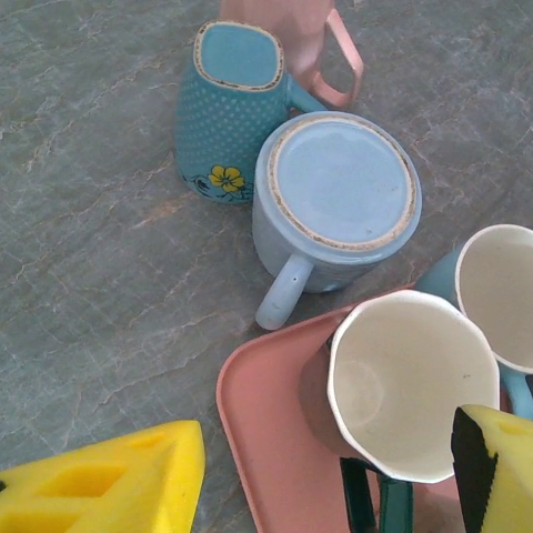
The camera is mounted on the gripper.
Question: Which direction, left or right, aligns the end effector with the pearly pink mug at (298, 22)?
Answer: left

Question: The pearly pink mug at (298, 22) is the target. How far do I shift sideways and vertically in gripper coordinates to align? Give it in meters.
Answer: left 0.020 meters and up 0.092 meters

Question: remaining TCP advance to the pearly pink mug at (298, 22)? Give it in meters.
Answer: 0.252 meters

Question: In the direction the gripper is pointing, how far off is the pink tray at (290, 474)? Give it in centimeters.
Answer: 11.8 centimeters

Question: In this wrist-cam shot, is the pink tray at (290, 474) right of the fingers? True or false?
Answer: false

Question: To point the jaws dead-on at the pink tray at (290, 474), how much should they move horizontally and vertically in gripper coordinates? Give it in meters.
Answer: left 0.022 meters and down 0.162 meters

